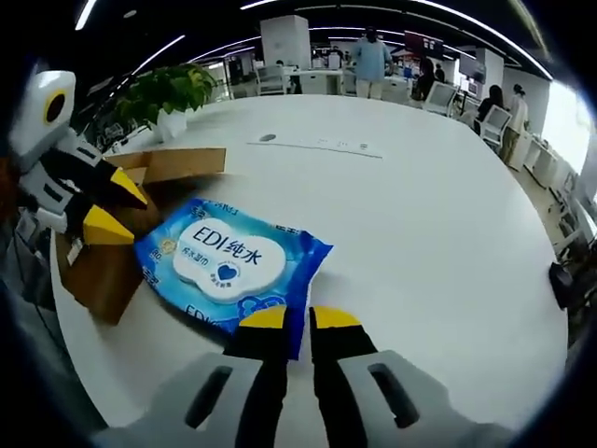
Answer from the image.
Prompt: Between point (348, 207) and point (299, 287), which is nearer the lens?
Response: point (299, 287)

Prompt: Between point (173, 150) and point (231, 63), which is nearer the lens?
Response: point (173, 150)

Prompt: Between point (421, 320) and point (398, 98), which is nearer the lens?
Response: point (421, 320)

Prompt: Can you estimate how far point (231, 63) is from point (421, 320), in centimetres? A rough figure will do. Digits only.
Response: 657

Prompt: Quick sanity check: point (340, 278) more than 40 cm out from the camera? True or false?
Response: False.

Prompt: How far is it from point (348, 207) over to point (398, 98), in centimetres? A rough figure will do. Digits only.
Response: 272

